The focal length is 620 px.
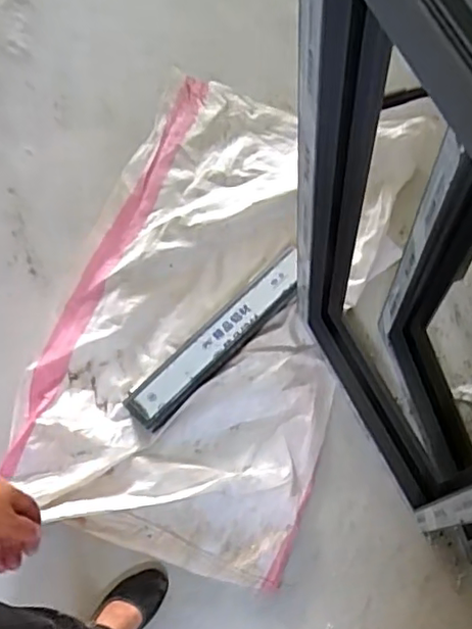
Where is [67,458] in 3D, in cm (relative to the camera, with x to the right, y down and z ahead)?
(-33.6, 29.9, 126.3)

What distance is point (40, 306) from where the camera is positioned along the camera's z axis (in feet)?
4.662

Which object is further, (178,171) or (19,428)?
(178,171)

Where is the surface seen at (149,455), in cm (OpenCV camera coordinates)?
(-17.4, 29.4, 125.8)

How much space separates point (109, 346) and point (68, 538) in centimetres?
40.8

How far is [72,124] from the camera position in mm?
1591

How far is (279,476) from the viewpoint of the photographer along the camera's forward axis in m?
1.211

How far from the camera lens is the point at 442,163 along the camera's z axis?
0.804 meters

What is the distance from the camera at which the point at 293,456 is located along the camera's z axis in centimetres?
123.1

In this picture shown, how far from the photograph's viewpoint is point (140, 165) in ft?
4.854

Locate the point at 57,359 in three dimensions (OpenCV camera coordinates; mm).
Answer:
(-373, 107, 1363)

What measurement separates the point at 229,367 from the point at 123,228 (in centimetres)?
42.1

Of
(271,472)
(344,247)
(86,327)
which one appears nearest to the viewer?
(344,247)

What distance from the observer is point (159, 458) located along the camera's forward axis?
125.9 cm

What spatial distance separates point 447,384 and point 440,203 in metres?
0.538

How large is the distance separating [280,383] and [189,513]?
1.058ft

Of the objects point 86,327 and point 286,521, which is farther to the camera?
point 86,327

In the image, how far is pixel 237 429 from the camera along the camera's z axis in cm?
127.4

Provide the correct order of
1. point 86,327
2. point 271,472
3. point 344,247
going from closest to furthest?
point 344,247
point 271,472
point 86,327

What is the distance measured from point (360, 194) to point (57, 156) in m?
0.862

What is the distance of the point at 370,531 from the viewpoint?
1160 millimetres

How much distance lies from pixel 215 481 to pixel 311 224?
0.536 m

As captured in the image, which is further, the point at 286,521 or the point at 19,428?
the point at 19,428
